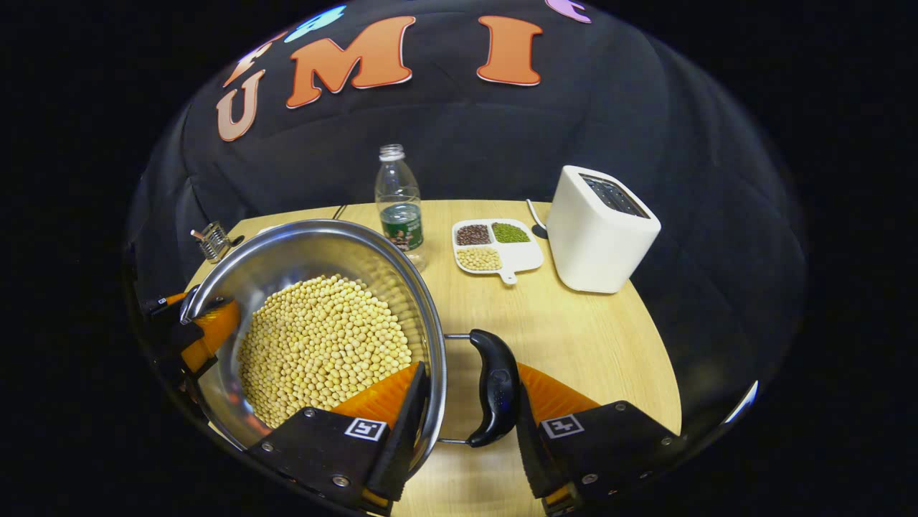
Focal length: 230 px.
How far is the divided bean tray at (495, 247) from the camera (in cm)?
40.7
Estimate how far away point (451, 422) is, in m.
0.181
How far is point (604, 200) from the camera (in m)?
0.272
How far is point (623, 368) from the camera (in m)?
0.217
